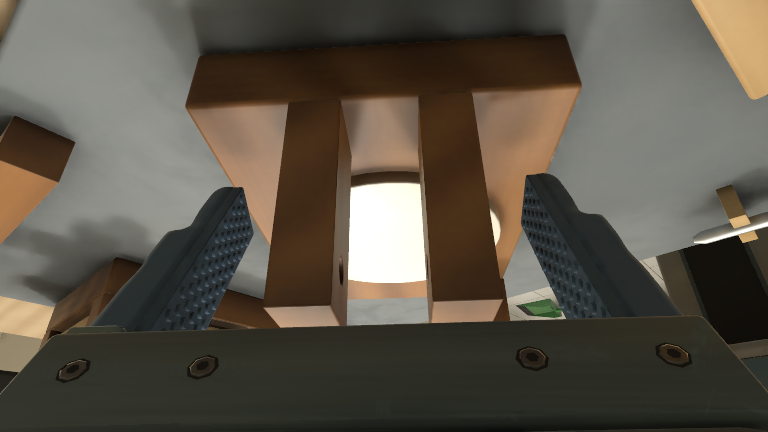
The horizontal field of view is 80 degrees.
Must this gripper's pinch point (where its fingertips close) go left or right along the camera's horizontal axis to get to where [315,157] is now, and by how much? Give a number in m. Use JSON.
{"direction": "left", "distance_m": 0.022}

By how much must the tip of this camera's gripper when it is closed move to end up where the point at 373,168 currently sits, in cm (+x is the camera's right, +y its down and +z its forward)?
(-0.5, -1.6, 3.2)

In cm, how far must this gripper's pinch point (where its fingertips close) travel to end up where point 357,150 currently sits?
3.3

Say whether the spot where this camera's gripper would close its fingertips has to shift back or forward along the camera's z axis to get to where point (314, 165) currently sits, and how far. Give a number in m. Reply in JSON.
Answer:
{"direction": "back", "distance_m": 0.018}

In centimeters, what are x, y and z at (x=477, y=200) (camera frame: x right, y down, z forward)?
(2.8, -0.5, 13.6)

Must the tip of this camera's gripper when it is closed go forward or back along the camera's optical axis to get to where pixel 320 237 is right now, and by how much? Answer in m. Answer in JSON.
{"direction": "back", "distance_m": 0.031}

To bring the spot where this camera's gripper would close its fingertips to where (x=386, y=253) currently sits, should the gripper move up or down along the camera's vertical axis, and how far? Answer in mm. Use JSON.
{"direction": "down", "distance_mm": 24}

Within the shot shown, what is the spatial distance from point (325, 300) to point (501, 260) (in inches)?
6.97

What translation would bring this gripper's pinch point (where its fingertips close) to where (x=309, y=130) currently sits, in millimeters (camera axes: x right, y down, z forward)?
(-25, -25, -10)

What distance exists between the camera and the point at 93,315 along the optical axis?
0.312m

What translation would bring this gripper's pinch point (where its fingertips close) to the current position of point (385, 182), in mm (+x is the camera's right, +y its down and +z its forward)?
(1, -10, 31)

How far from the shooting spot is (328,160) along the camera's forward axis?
5.77 inches

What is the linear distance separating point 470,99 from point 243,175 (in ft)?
0.335

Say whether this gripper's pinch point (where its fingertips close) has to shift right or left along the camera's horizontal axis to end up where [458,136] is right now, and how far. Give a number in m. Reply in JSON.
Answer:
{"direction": "right", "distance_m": 0.024}

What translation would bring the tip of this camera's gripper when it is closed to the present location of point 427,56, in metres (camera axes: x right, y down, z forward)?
(0.016, -0.054, 0.004)

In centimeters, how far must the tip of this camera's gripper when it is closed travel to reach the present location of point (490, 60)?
6.5

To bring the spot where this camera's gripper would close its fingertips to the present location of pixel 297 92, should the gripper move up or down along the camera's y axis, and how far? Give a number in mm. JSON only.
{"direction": "up", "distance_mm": 40}

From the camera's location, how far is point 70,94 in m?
0.194

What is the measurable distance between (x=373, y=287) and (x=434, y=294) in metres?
0.193

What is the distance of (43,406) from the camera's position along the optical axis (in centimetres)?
6.6
